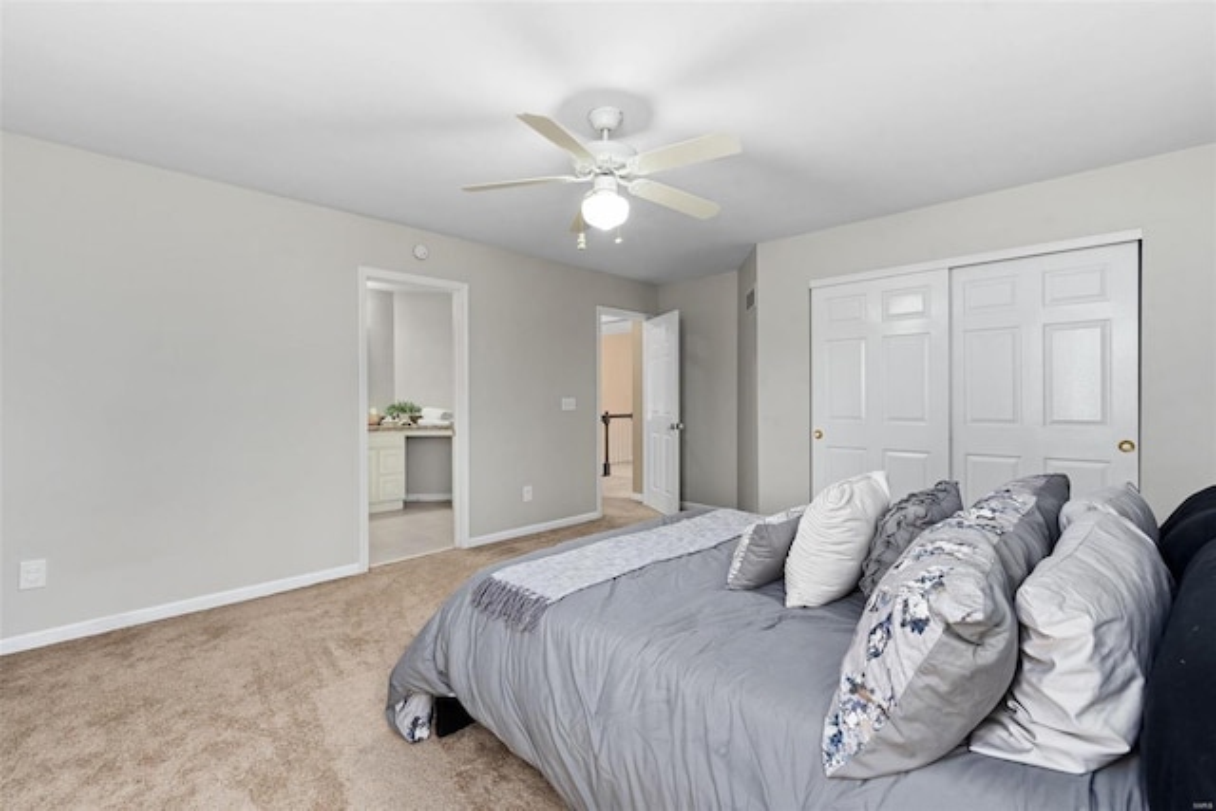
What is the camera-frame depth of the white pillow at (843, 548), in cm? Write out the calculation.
Opposite edges: (865, 473), (808, 608)
Actual size across the line of sight ~ 40.9 cm
Size in pixels = sqrt((865 - 808)**2 + (608 - 473)**2) = 147 px
Focal length ~ 580 px
Distance = focal length * actual size / size in pixels = 580 * 40.9 / 147 = 161.4 cm
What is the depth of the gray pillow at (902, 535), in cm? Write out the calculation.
Opposite edges: (858, 584), (959, 488)
Actual size across the line of sight ~ 38.3 cm
Size in pixels = sqrt((959 - 858)**2 + (584 - 488)**2) = 139 px
Distance = focal length * actual size / size in pixels = 580 * 38.3 / 139 = 159.8 cm
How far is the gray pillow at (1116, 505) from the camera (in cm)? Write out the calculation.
Opposite edges: (1060, 514), (1158, 526)
Actual size across the line of sight ~ 27.1 cm
Size in pixels = sqrt((1158 - 1060)**2 + (526 - 514)**2) = 99 px
Distance = focal length * actual size / size in pixels = 580 * 27.1 / 99 = 158.8 cm
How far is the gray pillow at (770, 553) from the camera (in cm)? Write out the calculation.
Opposite edges: (804, 506), (729, 587)
Actual size across the line of sight ~ 33.8 cm
Size in pixels = sqrt((804 - 729)**2 + (587 - 506)**2) = 110 px
Distance = focal length * actual size / size in pixels = 580 * 33.8 / 110 = 178.2 cm
